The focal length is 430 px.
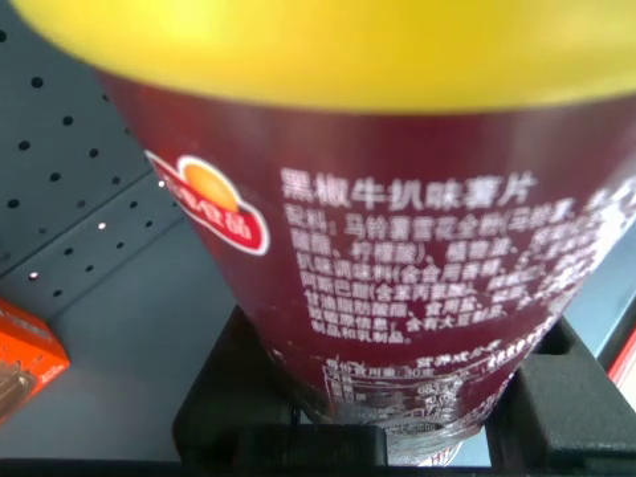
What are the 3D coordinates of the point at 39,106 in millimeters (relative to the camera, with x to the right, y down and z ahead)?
(-139, -66, 228)

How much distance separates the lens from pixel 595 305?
0.279 m

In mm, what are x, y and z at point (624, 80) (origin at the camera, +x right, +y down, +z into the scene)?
(20, -11, 28)

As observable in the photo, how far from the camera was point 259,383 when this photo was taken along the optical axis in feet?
0.257

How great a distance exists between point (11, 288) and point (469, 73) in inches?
12.30

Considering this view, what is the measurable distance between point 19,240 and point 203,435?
0.243m

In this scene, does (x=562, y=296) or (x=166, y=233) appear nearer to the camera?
(x=562, y=296)

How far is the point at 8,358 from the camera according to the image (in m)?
0.244

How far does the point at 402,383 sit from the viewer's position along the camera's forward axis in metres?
0.061

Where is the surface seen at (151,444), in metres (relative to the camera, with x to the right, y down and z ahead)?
(-0.095, 0.118, 0.254)

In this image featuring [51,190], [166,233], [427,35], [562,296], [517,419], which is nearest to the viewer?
[427,35]

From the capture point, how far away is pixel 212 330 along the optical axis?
0.289 m

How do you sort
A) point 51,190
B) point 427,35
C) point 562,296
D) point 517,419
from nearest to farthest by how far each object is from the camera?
point 427,35 < point 562,296 < point 517,419 < point 51,190

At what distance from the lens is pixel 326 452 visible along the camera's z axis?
0.063 metres

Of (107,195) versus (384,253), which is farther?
(107,195)

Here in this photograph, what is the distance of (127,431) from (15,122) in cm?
17.7

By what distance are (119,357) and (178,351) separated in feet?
0.124

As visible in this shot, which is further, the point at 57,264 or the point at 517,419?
the point at 57,264

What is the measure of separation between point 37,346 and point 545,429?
0.905 ft

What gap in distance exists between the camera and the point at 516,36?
2.7 centimetres

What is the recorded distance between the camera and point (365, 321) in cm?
4.9

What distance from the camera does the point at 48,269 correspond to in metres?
0.282

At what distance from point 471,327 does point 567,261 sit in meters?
0.013
